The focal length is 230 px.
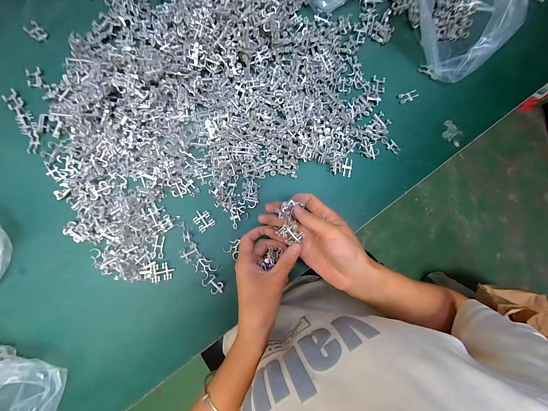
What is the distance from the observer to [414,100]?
381 millimetres

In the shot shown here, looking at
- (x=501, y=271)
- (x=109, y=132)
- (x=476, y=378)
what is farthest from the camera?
(x=501, y=271)

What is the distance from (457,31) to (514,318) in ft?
2.926

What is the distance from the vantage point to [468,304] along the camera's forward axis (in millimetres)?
270

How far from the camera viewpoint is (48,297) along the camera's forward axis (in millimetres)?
325

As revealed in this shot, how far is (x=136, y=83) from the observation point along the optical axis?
0.314m

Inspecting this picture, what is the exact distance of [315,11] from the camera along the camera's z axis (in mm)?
382

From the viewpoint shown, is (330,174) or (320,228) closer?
(320,228)

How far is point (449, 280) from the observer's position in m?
1.022

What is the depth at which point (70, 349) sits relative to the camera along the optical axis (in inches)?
12.81

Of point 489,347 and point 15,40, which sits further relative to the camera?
point 15,40

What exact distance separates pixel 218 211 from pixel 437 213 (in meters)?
1.202

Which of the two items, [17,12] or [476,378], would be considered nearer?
[476,378]

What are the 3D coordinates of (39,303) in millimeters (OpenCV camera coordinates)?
(-328, 137, 325)

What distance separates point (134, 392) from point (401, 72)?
63.1 centimetres

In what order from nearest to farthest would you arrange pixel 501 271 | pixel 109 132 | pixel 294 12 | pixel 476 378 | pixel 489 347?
pixel 476 378
pixel 489 347
pixel 109 132
pixel 294 12
pixel 501 271

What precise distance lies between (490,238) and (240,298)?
150.9 centimetres

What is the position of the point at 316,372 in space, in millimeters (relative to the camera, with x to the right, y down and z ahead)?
(37, 143, 198)

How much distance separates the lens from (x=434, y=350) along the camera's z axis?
19.0 cm

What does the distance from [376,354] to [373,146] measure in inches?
11.26

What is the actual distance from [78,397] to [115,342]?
78 mm

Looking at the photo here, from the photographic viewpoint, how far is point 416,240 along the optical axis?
1123 millimetres

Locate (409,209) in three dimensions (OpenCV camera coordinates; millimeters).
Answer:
(665, 21, 1140)
